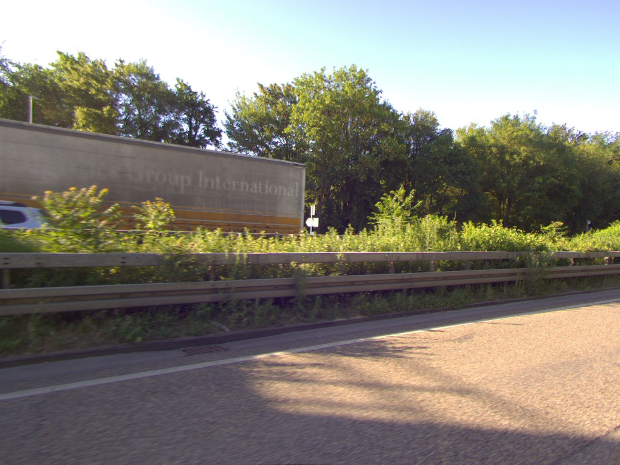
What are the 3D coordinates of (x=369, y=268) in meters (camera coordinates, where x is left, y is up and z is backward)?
(-1.26, -0.74, -8.21)

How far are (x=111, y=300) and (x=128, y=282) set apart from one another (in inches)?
15.5

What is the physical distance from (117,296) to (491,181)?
46046 millimetres

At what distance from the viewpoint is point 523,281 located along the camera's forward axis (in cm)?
1031

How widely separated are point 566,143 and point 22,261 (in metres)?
61.7

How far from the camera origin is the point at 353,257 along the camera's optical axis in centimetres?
757

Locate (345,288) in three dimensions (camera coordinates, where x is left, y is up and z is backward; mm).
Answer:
(-656, -1024, -7207)

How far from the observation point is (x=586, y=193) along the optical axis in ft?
167

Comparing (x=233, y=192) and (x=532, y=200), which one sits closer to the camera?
(x=233, y=192)

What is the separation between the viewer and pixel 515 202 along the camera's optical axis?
4448cm

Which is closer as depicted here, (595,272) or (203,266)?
(203,266)

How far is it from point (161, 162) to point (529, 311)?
11.4m

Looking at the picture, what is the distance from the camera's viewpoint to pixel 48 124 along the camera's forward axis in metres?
11.0

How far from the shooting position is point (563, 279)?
11.9 meters

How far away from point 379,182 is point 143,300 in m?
38.4

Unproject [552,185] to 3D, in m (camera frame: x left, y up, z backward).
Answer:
(-28.92, 5.37, -46.63)

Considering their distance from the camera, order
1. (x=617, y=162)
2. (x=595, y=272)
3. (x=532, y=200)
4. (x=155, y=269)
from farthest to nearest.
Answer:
(x=617, y=162) > (x=532, y=200) > (x=595, y=272) > (x=155, y=269)

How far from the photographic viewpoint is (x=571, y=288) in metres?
11.4

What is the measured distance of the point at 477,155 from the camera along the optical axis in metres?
43.7

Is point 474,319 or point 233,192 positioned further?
point 233,192

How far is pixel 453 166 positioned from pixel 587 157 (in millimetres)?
25937

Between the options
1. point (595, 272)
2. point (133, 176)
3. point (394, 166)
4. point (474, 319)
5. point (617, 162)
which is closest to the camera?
point (474, 319)

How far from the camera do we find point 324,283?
699cm
